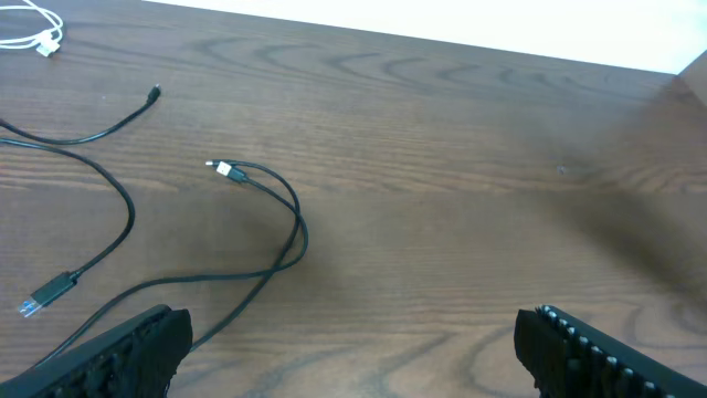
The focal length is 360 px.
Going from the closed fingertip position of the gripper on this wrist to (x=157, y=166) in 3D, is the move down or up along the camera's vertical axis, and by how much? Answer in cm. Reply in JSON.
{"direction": "up", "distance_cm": 7.1}

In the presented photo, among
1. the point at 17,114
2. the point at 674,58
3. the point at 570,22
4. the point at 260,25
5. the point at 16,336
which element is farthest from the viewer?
the point at 674,58

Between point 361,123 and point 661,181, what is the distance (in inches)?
21.25

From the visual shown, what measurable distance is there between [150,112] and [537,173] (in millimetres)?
547

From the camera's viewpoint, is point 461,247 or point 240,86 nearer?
point 461,247

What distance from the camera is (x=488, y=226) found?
47.2cm

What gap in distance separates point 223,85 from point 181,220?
212 mm

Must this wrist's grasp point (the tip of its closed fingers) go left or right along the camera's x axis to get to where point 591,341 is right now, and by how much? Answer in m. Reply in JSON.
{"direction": "right", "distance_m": 0.050}

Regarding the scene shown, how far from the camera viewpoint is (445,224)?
1.494ft

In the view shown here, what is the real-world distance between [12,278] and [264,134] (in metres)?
0.281

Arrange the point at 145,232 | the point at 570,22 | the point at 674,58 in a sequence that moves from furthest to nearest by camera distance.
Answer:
1. the point at 674,58
2. the point at 570,22
3. the point at 145,232

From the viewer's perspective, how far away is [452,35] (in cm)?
68.4

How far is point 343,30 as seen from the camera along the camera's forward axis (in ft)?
2.059

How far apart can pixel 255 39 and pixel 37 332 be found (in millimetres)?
458

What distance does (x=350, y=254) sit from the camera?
0.400 meters

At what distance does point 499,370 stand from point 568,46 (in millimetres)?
695

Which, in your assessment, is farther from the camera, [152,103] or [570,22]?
[570,22]

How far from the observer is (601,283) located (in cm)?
46.6

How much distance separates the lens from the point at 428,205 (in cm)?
46.5

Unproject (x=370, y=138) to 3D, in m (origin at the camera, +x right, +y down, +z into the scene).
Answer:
(0.020, -0.085, 0.504)

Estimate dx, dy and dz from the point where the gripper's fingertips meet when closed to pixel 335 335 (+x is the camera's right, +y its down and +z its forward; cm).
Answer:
(-2.0, 9.9, 25.5)

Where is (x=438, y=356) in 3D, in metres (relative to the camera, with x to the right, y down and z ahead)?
(0.083, 0.159, 0.363)

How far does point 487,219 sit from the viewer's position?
477mm

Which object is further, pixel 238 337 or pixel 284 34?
pixel 284 34

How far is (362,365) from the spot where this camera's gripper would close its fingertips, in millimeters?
276

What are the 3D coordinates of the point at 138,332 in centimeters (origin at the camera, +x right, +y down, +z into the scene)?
(-4.8, 3.0, 7.9)

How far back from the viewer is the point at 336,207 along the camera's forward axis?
429mm
